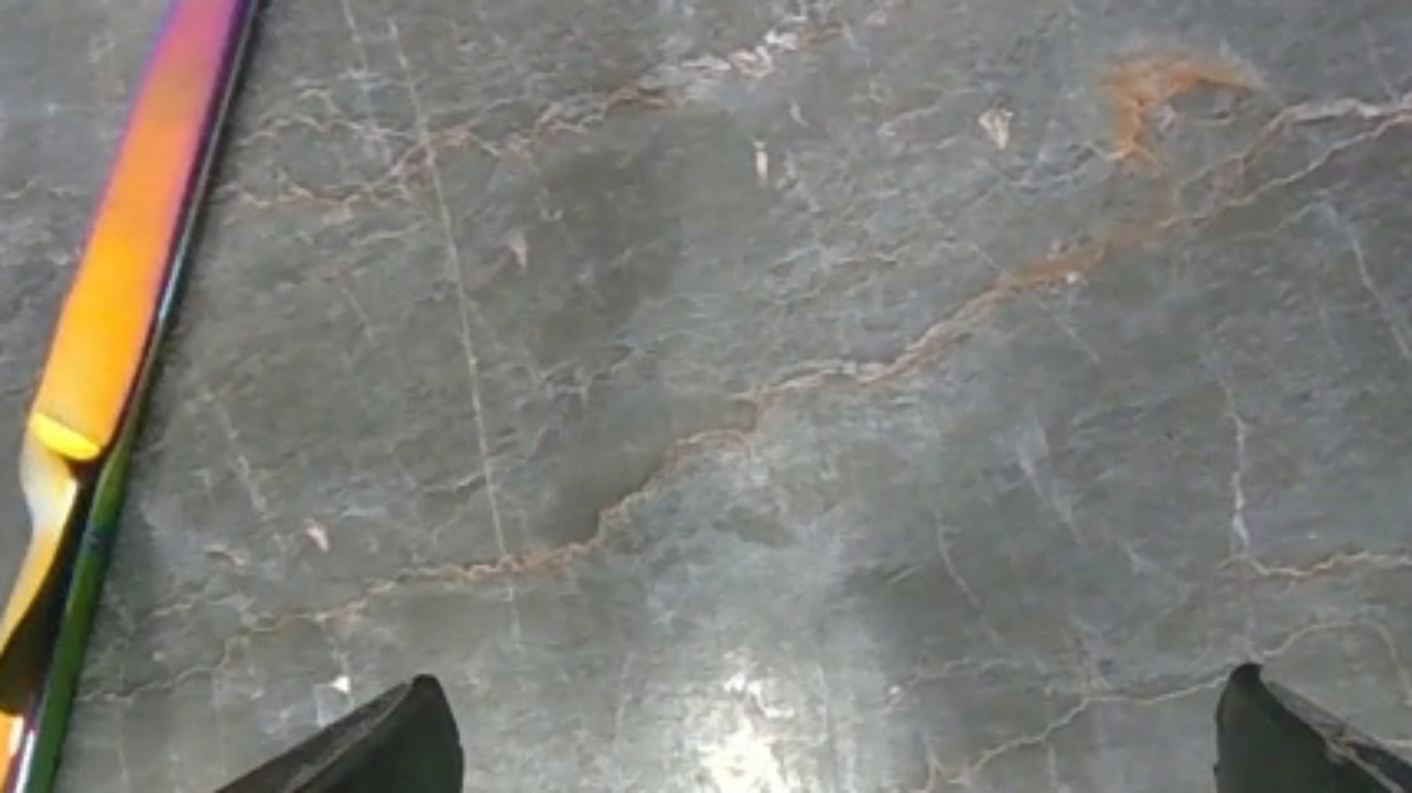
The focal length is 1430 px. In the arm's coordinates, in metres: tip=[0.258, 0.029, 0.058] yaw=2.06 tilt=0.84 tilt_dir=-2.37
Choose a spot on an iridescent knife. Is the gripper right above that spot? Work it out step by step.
Iridescent knife: at (130, 265)
Spot straight below the gripper: (948, 637)
Offset right in the picture ≈ -0.134 m
Offset up in the picture ≈ 0.054 m
Picture right, in the arm's axes = (cos(yaw), sin(yaw)) = (cos(2.06), sin(2.06)) = (-0.470, 0.883)
Picture up, in the arm's axes = (-sin(yaw), cos(yaw)) = (-0.883, -0.470)
Move = offset right × picture right + offset up × picture up = -0.134 × (-0.470, 0.883) + 0.054 × (-0.883, -0.470) = (0.015, -0.144) m
Target = tip + move = (0.258, 0.029) + (0.015, -0.144) = (0.273, -0.115) m
Length of the move = √(0.015² + (-0.144)²) = 0.145 m
Lined up (within 0.02 m)? 0.145 ≥ 0.02, so no
